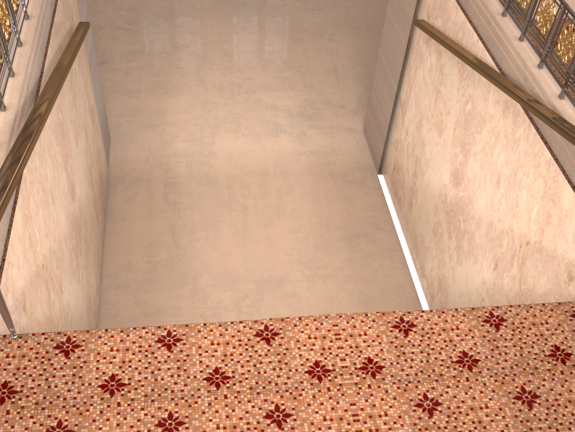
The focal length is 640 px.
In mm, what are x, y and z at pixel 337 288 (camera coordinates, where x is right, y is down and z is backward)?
(628, 906, -7924)

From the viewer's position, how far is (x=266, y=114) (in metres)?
10.6

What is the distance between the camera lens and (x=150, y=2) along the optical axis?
13041mm

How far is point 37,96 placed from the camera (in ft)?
17.3

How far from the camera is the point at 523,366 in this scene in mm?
3630

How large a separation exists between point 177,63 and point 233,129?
2.11 metres

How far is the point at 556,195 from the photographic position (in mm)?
5056

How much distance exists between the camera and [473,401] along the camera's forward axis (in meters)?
3.43

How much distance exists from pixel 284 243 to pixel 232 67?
4346mm

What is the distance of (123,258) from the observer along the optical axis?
8.05 metres

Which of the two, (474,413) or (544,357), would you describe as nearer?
(474,413)

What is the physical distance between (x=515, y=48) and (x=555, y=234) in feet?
5.77

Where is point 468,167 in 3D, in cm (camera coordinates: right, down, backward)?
(184, -48, -665)

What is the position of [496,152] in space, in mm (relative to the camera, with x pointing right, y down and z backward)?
(1918, -569, -6053)

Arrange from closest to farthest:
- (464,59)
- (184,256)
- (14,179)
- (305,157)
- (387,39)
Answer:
(14,179), (464,59), (184,256), (387,39), (305,157)

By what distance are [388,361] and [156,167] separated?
257 inches

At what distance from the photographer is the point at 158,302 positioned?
7.57m

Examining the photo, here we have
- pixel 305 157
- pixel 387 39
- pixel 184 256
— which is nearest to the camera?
pixel 184 256

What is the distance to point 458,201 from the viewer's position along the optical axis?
6.90 meters

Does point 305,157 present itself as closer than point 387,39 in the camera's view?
No

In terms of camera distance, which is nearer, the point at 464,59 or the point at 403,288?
the point at 464,59

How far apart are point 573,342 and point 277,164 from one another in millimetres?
6323

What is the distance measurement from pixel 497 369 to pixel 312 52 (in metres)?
9.30
